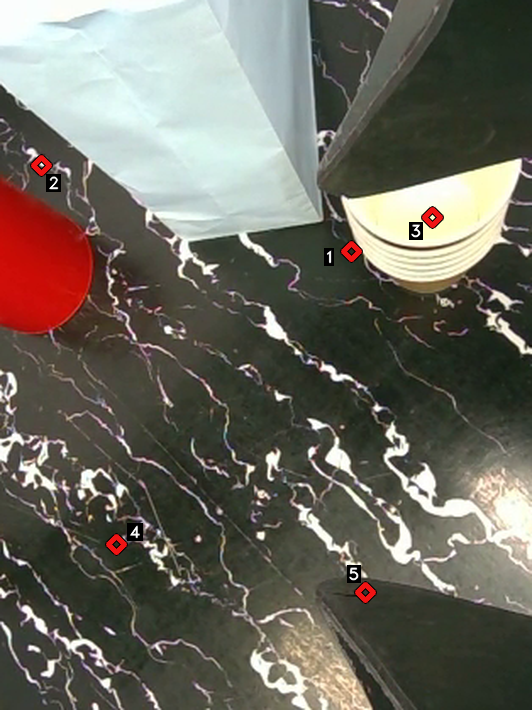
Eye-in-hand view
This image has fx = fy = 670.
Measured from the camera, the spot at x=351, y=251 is 0.497 metres away.
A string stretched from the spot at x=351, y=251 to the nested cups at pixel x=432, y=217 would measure 0.168 metres.
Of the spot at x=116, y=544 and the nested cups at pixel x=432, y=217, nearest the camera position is the nested cups at pixel x=432, y=217.
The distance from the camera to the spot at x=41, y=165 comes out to 0.575 metres.
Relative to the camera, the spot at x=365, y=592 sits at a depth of 0.138 metres.
